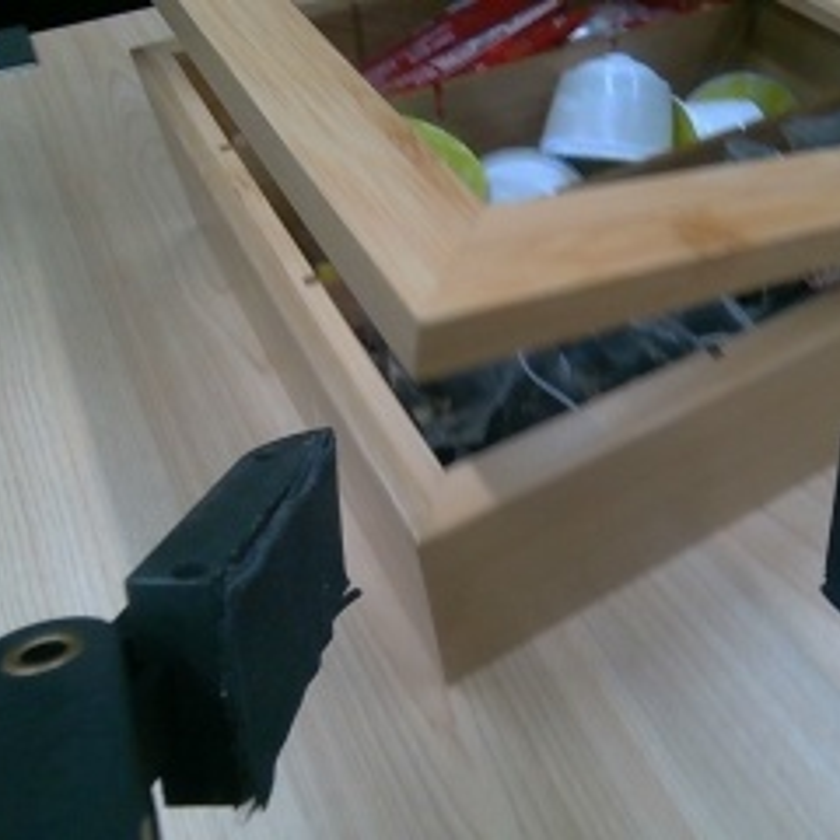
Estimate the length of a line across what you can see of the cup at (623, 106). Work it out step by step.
Real span ≈ 3.9 cm
Endpoints: (551, 106), (670, 106)
Span in pixels = 670 − 551 = 119 px
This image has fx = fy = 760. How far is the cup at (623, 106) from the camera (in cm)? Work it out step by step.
Depth = focal length × real span ÷ span in pixels = 760 × 3.9 ÷ 119 = 24.9 cm
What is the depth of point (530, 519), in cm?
15.8
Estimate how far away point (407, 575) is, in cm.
17.4
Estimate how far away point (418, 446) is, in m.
0.15
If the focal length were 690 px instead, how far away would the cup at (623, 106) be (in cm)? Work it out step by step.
Depth = focal length × real span ÷ span in pixels = 690 × 3.9 ÷ 119 = 22.6 cm
